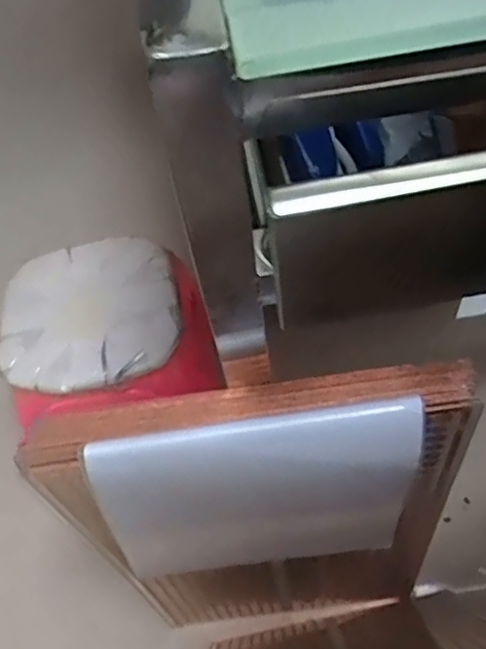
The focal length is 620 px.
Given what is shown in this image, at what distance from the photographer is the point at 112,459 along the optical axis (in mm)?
393

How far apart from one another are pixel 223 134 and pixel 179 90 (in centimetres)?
2.6

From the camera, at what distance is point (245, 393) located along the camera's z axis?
409 mm

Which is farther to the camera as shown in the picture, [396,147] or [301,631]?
[301,631]

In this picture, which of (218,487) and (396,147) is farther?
(218,487)

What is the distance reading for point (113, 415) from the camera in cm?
41.4

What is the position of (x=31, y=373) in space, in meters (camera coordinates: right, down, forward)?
(-0.248, 0.057, 0.735)

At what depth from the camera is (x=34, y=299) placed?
785mm

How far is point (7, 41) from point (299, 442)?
59.44 inches

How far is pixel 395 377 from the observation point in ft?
1.336

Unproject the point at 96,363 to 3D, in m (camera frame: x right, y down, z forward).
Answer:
(-0.173, 0.046, 0.738)

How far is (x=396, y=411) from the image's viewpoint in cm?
38.0

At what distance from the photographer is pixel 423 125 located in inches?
11.29

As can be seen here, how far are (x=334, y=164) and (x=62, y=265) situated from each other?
59.2cm

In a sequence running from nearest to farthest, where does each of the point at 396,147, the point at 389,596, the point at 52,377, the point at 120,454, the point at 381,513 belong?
1. the point at 396,147
2. the point at 120,454
3. the point at 381,513
4. the point at 52,377
5. the point at 389,596

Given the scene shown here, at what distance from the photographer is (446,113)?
27.5cm

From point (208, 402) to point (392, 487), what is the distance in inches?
5.44

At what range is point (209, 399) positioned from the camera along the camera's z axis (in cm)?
40.8

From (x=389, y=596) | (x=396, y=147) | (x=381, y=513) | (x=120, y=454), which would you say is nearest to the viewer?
(x=396, y=147)

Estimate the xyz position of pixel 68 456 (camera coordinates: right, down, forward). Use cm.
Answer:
(-11.1, 8.3, 40.0)

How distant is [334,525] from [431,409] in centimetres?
13.6

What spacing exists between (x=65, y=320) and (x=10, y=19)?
42.36 inches
